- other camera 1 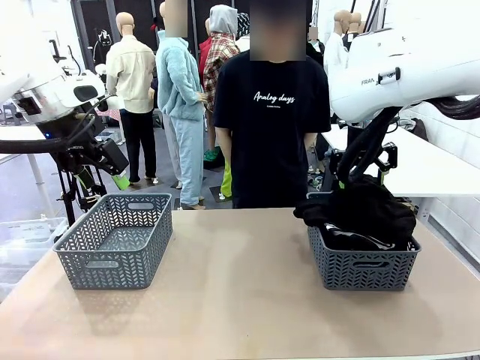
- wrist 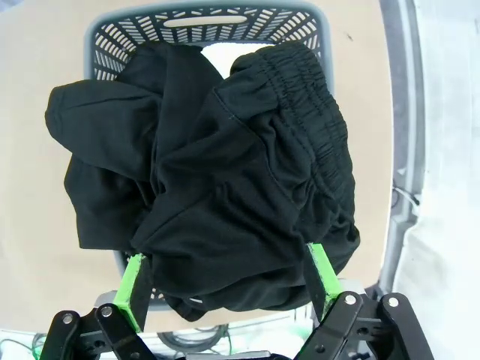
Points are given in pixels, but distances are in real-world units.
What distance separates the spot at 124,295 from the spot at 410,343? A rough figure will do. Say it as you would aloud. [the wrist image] Eleven centimetres
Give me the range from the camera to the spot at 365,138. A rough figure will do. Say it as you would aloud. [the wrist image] Thirty-nine centimetres
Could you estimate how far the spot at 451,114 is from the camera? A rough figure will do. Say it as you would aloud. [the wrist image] One hundred ten centimetres
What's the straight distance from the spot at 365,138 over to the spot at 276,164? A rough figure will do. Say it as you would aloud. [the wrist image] Thirty-two centimetres
